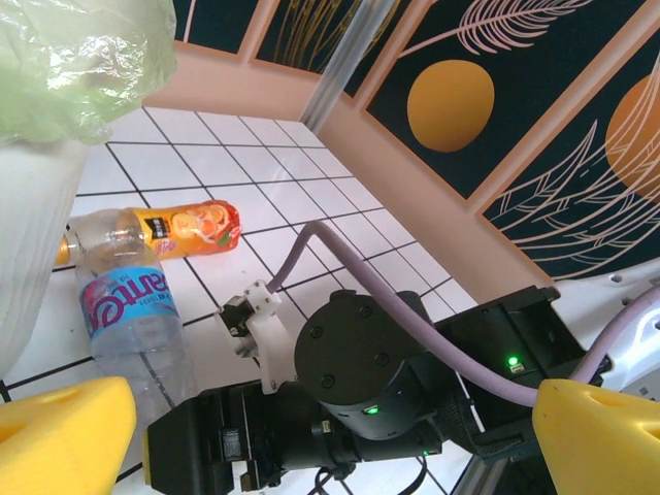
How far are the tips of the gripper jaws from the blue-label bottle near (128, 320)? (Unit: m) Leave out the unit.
0.268
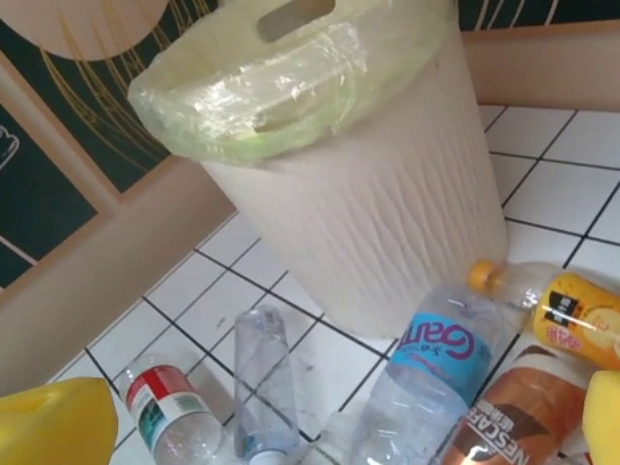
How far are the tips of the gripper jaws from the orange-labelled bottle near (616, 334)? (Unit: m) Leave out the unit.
0.326
